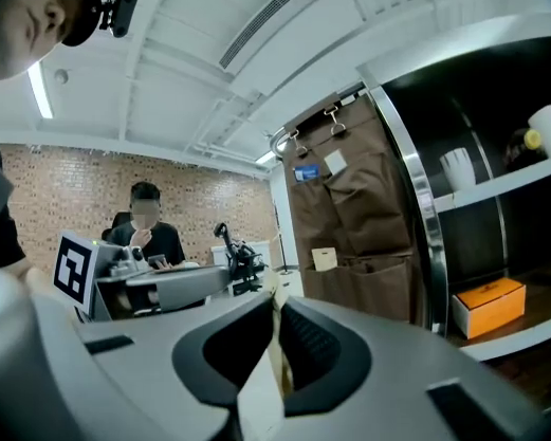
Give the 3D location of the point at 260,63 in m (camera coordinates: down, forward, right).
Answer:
(-1.634, 1.236, -0.161)

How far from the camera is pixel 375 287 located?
246 mm

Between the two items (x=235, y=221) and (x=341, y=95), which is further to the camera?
(x=235, y=221)

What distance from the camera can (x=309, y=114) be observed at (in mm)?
325

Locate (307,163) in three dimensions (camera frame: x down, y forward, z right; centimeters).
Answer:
(-14.0, 37.3, 7.8)

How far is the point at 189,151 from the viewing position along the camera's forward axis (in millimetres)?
2660

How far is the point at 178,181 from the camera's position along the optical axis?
2525 mm

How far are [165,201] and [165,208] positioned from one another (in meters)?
0.126

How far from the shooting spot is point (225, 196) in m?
3.157

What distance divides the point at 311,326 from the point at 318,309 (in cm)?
1.1

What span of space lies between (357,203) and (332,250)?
119mm

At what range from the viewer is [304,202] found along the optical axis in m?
0.340

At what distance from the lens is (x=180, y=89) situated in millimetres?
1500

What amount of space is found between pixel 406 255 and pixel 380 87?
1.048ft

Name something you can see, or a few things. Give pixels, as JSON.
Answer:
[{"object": "packet", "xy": [256, 391]}]

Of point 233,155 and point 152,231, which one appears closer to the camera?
point 152,231

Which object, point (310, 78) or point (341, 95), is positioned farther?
point (310, 78)

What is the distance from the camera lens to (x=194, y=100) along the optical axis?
1.737 m
